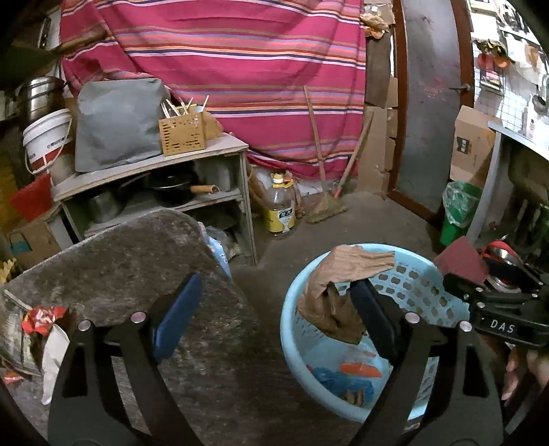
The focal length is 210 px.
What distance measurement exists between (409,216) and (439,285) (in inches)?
51.06

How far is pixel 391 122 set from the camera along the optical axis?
1.250 metres

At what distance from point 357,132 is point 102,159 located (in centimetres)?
153.8

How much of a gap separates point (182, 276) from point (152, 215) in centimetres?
19.9

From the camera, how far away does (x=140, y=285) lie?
240 millimetres

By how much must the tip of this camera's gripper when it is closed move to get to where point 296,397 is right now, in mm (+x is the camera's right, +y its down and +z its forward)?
(19, 116, 2)

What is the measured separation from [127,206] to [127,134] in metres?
0.336

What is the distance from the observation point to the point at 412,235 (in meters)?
1.116

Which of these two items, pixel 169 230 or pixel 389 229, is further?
pixel 389 229

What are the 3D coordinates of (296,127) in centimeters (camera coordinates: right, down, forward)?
(13.2, -54.2, 116.0)

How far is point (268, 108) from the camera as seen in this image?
103.9cm

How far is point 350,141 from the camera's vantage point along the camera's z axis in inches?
54.14

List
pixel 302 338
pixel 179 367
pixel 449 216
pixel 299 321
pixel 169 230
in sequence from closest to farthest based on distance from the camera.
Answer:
1. pixel 179 367
2. pixel 299 321
3. pixel 302 338
4. pixel 169 230
5. pixel 449 216

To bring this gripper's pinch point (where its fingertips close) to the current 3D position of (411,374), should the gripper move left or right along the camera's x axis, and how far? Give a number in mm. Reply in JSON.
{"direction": "right", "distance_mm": 40}

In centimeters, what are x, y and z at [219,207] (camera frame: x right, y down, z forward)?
(-28.1, -5.9, 105.0)

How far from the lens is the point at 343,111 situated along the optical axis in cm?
123.0

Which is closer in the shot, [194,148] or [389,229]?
[194,148]

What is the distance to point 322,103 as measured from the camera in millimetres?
1149

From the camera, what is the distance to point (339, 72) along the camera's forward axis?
1.074 metres

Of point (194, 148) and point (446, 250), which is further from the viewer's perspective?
point (194, 148)

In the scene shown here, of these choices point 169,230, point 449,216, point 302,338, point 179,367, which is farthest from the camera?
point 449,216

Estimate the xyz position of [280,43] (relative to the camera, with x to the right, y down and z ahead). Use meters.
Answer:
(0.031, -0.962, 0.863)

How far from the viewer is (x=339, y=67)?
105.7cm

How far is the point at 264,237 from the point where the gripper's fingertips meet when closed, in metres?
1.016

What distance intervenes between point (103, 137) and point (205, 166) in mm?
445

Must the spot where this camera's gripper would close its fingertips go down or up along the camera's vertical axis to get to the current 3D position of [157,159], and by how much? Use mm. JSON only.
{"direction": "up", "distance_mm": 241}

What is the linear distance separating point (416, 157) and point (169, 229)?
150.1 cm
